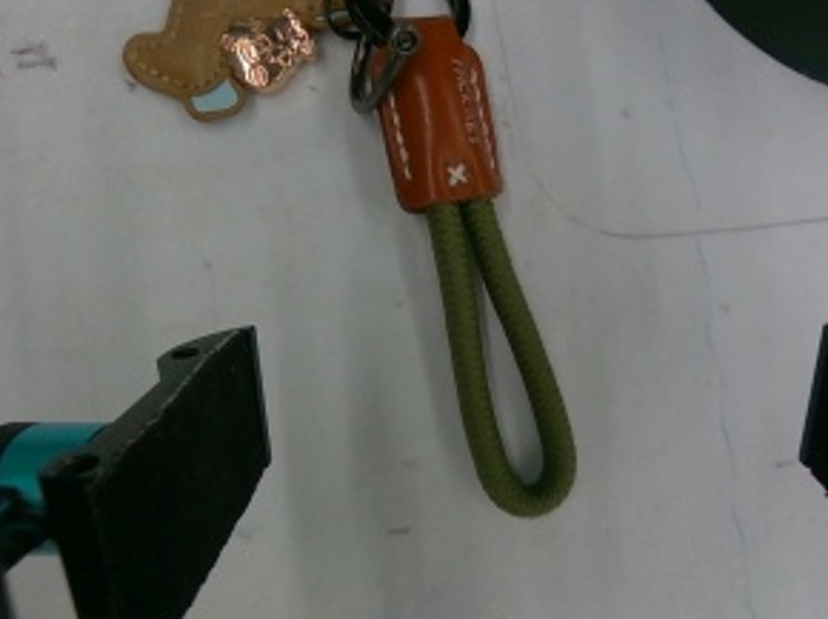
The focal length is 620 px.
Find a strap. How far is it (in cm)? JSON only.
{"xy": [466, 235], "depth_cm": 13.0}
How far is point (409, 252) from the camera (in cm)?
13.5
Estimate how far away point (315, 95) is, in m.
0.135
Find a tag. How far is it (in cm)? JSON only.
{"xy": [435, 115], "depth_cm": 12.3}
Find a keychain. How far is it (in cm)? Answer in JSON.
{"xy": [415, 69], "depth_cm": 12.3}
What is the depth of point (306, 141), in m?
0.134
